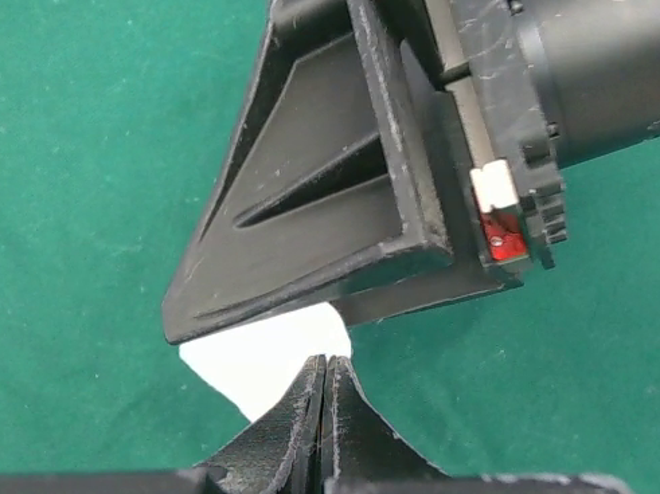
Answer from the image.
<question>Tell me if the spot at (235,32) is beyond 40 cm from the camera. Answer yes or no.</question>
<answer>No.</answer>
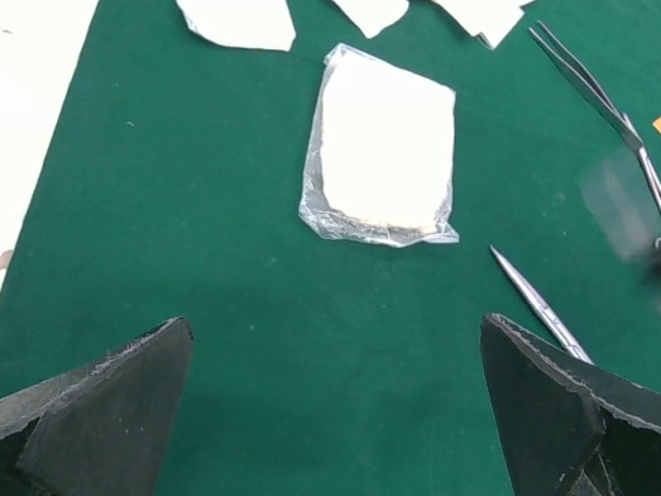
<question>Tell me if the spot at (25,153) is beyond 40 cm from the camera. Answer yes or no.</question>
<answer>No.</answer>
